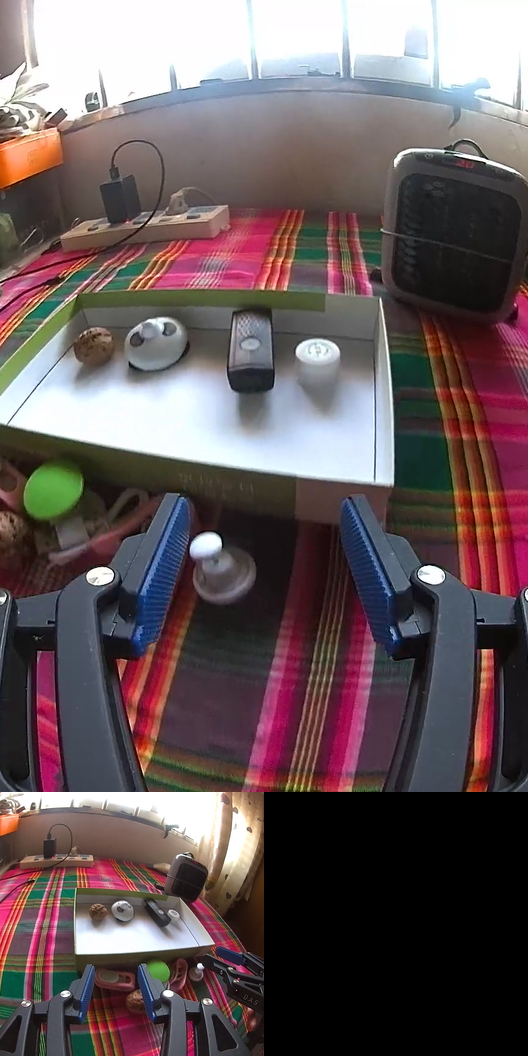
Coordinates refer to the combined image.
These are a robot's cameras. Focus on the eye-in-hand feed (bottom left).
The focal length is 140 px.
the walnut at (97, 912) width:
3.0 cm.
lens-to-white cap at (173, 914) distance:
26.5 cm.
